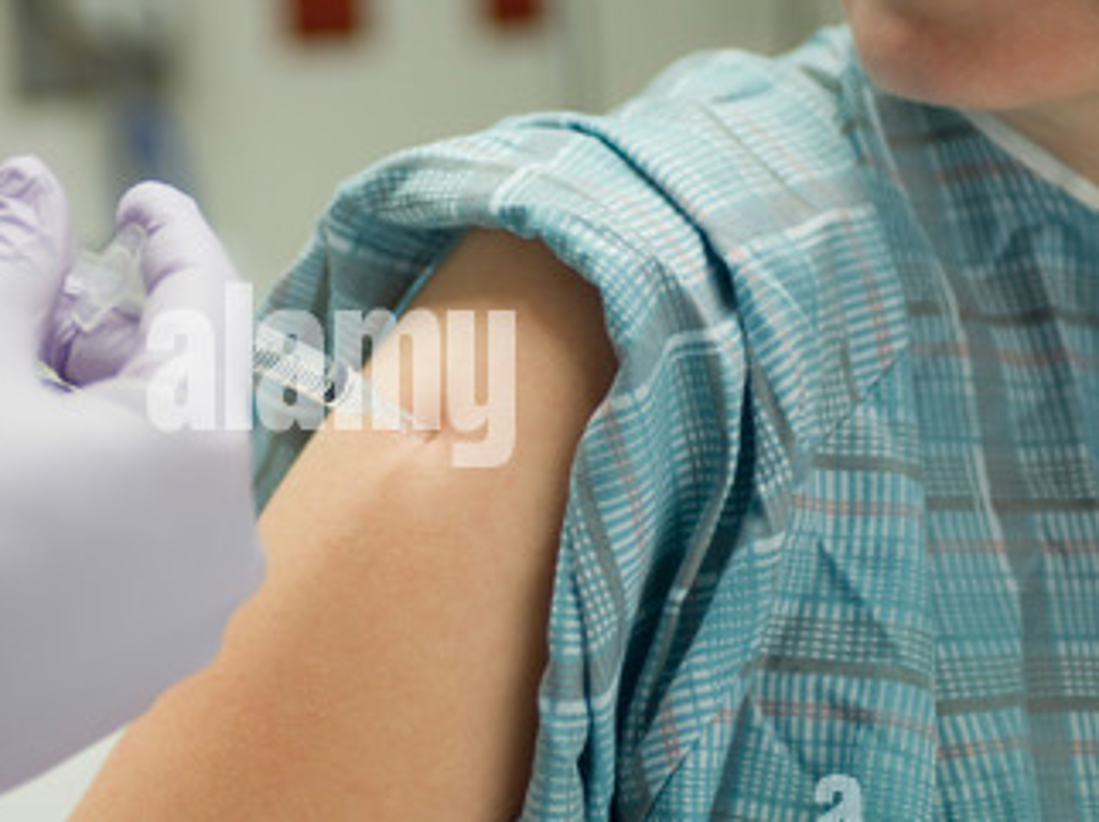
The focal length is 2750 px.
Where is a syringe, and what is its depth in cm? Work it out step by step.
Location: (271, 342)
Endpoints: (76, 264), (414, 424)
Size in pixels = sqrt((414 - 76)^2 + (424 - 264)^2) = 374 px
Actual size ≈ 8.9 cm
Depth = focal length * actual size / size in pixels = 2750 * 8.9 / 374 = 65.4 cm
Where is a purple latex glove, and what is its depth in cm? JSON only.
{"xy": [15, 523], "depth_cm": 56.6}
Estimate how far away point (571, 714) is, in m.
0.672
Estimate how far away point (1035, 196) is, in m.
0.762
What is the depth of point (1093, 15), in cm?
71.3
